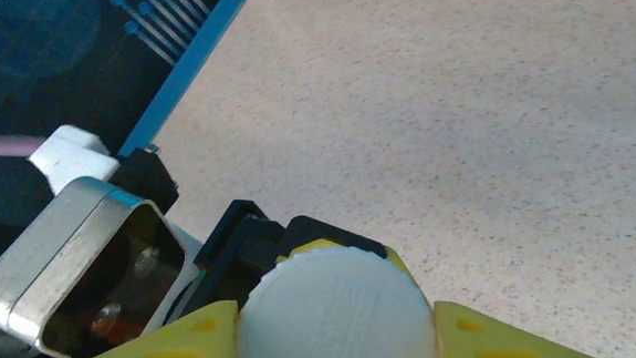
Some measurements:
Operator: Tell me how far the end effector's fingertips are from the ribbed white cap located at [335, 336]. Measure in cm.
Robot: 1.2 cm
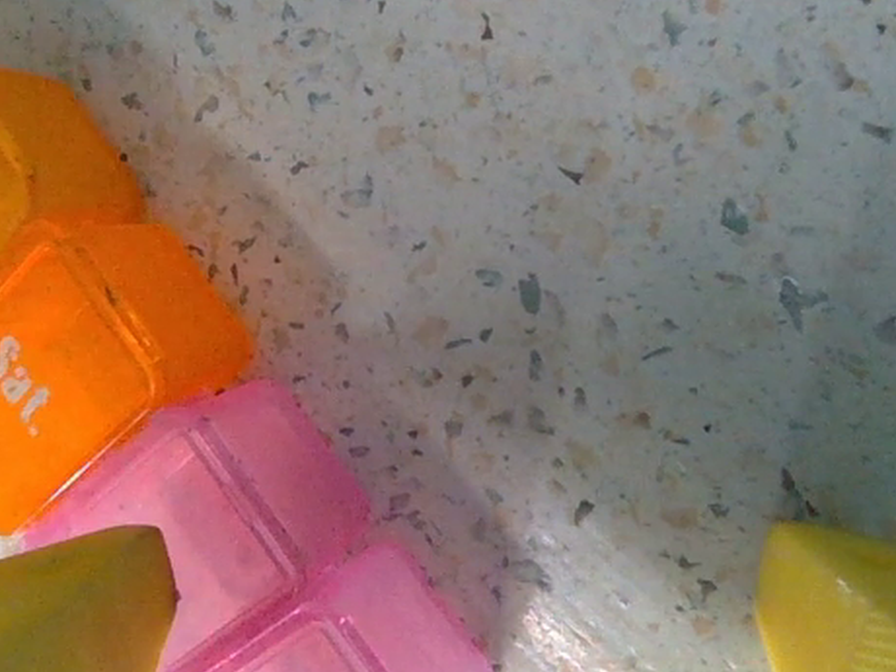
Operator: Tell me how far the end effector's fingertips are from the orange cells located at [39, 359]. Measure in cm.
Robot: 5.8 cm
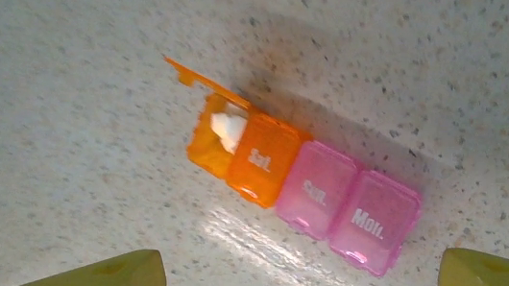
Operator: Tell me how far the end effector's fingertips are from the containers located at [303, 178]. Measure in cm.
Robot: 7.6 cm
